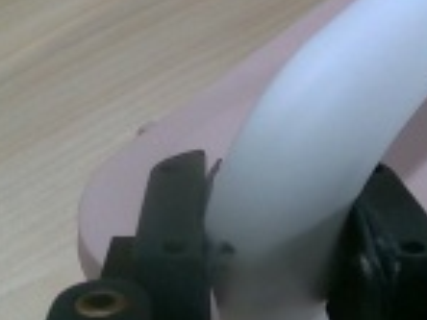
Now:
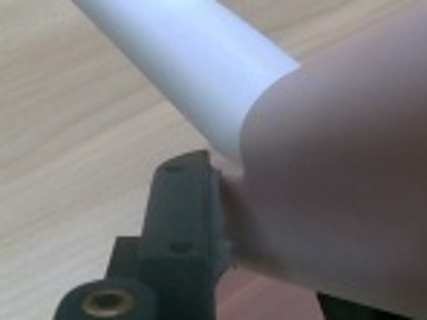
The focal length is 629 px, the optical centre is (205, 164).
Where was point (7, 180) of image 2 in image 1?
out of view
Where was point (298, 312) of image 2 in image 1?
hidden
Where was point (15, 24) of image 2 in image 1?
out of view
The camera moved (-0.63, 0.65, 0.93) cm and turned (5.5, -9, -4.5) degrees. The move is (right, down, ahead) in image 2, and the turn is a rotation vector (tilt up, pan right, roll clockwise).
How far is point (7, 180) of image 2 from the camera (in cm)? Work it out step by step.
Same point in image 1: out of view, so can't triangulate
Estimated depth ≈ 31.4 cm
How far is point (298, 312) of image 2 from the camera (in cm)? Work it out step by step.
Same point in image 1: hidden, so can't triangulate
Estimated depth ≈ 30.0 cm
